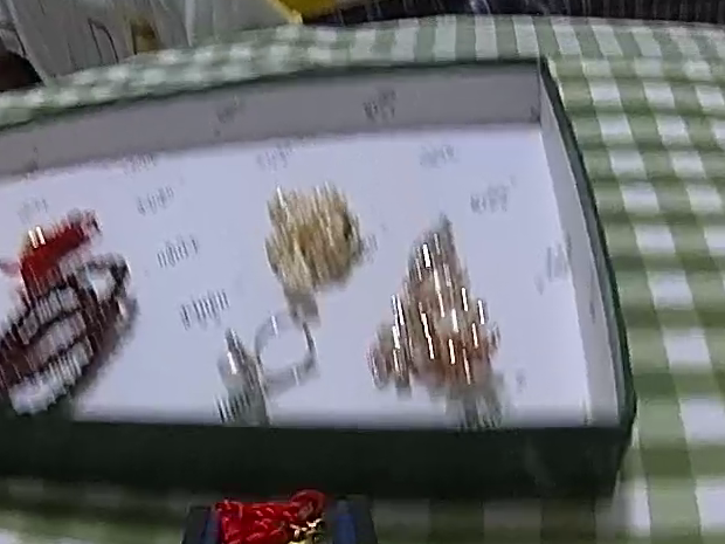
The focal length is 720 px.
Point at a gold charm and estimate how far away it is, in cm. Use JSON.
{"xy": [312, 247], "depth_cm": 24.7}
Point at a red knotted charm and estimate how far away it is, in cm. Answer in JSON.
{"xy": [254, 531], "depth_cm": 11.9}
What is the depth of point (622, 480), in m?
0.171
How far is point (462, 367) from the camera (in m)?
0.196
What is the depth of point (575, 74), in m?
0.324
